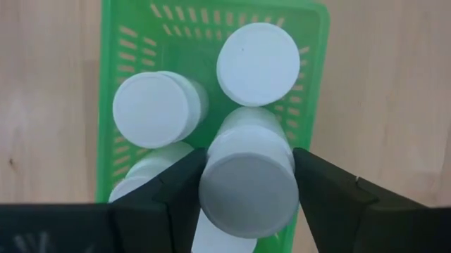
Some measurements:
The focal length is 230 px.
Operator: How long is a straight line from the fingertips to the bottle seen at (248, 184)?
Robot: 1.1 inches
